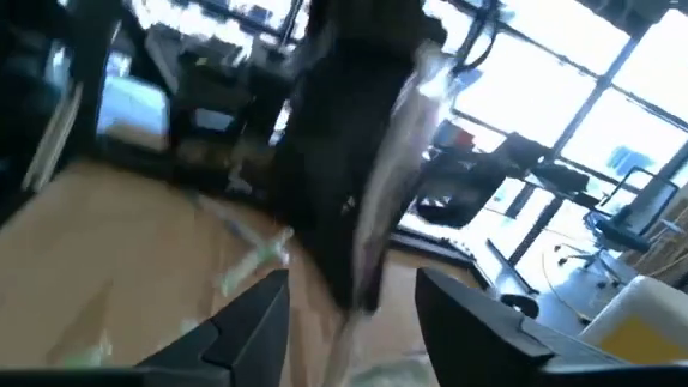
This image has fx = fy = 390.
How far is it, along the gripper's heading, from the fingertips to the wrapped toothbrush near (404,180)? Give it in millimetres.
~80 millimetres.
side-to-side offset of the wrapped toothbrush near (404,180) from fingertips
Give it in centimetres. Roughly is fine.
Right 3 centimetres.
